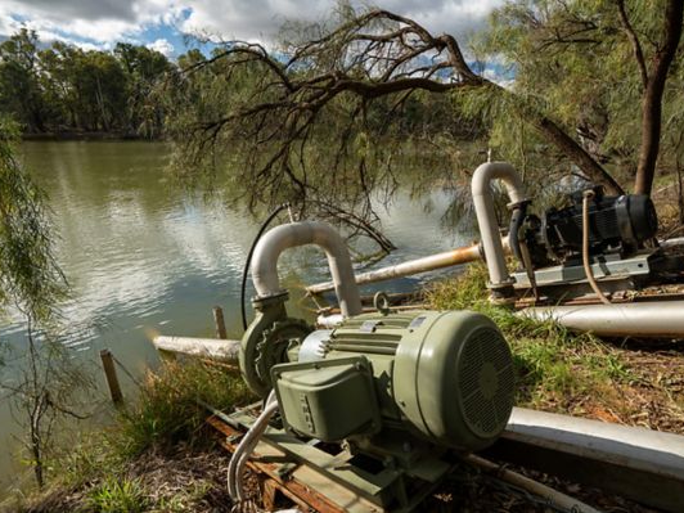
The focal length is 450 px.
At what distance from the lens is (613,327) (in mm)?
2700

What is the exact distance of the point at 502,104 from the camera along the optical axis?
4.87 metres

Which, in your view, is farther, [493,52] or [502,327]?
[493,52]

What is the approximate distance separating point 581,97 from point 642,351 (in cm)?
385

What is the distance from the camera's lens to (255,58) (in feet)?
18.5

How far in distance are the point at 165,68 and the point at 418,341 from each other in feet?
18.5

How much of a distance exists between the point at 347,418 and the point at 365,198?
580 cm

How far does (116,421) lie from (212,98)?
155 inches

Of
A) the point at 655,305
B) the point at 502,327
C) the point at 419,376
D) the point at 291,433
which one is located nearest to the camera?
the point at 419,376

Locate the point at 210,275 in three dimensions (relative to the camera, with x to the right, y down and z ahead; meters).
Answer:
(-2.37, 0.35, 8.14)

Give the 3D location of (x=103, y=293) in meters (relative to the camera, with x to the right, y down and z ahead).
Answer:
(-3.89, 0.61, 7.40)

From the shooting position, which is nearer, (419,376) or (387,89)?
(419,376)

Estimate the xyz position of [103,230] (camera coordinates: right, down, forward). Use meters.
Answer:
(-5.74, -0.62, 10.92)

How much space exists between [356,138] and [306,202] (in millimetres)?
1189

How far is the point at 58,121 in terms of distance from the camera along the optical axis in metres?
35.8

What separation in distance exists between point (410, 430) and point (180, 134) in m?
5.20

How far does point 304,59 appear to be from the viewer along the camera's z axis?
5885 mm

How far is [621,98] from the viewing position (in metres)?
5.19

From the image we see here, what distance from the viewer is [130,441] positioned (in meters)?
2.75

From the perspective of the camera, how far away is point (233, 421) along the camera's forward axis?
253 centimetres

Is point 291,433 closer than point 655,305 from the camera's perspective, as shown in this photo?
Yes

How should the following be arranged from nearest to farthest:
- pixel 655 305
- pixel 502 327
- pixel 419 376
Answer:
pixel 419 376, pixel 655 305, pixel 502 327

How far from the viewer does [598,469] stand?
1.68 meters
